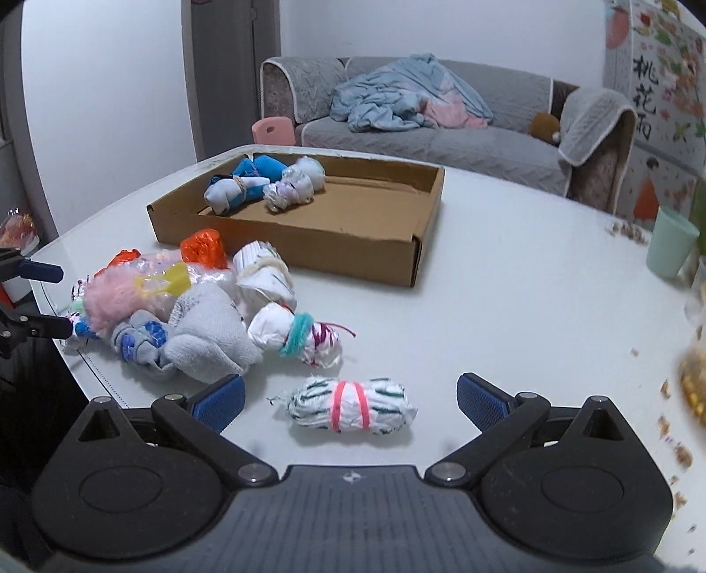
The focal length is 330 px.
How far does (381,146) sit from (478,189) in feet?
2.916

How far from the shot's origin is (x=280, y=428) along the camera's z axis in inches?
7.28

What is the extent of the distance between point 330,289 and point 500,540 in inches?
10.21

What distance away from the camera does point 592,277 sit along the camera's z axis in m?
0.300

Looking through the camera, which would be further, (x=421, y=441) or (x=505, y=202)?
(x=505, y=202)

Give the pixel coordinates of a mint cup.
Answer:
[670,247]

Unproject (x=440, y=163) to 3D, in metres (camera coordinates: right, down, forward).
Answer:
(0.355, -0.545, 1.180)

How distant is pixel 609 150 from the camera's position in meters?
0.827

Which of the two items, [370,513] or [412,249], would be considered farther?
[412,249]

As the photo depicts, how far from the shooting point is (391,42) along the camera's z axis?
147.7cm

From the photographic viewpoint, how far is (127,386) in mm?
203

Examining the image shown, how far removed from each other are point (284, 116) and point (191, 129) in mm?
516

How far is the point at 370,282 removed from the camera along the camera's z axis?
0.967ft

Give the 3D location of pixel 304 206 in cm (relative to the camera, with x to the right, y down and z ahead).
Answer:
(-6.0, -12.3, 41.2)

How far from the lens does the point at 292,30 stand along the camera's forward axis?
5.352 feet

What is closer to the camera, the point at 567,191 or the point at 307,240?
the point at 307,240

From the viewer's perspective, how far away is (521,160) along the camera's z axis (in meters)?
1.032

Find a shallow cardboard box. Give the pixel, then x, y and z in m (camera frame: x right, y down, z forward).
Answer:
(361, 258), at (0.009, -0.036, 0.277)

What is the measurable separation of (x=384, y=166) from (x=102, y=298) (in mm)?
395
